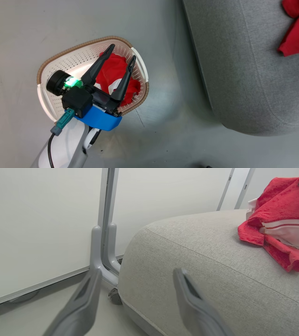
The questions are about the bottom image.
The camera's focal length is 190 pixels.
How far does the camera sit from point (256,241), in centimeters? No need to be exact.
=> 39 cm
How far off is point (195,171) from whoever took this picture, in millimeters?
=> 1027 mm
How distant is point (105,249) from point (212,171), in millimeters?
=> 825 mm
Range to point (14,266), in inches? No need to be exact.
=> 20 in
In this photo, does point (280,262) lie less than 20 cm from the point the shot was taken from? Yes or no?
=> no
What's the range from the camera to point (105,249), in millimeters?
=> 774 mm
